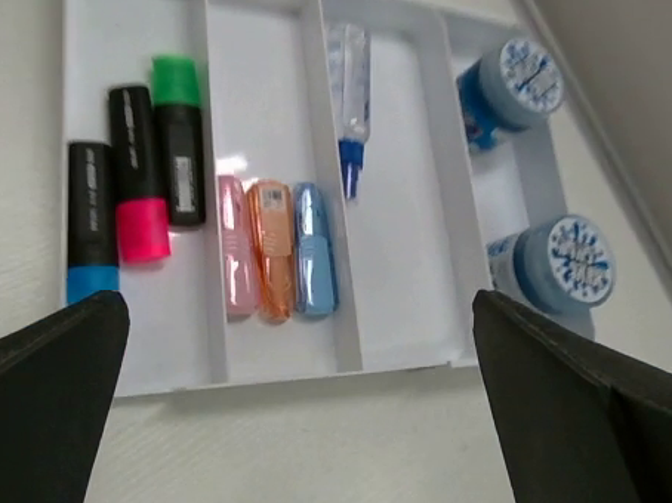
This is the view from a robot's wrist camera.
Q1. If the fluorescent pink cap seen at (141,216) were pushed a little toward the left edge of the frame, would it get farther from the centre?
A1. yes

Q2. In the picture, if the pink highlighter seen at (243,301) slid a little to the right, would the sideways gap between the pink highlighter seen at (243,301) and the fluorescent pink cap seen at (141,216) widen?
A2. yes

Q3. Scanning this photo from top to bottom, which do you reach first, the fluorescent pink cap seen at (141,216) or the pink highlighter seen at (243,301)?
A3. the fluorescent pink cap

